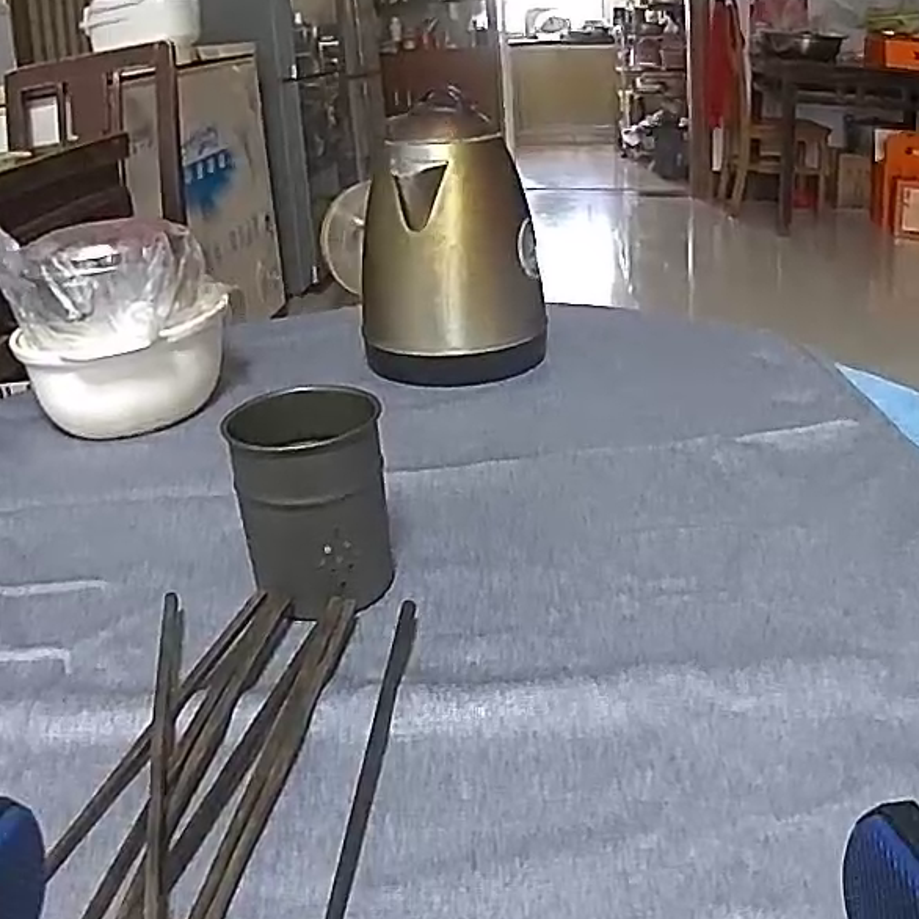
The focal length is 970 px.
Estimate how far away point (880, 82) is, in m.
3.52
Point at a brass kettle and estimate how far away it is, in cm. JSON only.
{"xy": [452, 264], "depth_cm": 74.2}
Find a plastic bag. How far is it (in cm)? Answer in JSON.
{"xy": [113, 276], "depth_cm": 68.8}
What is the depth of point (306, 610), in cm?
50.4
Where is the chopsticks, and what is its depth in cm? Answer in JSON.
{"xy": [210, 797], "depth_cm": 39.1}
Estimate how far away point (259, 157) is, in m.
2.75
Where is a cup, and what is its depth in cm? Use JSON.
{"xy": [309, 510], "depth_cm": 47.4}
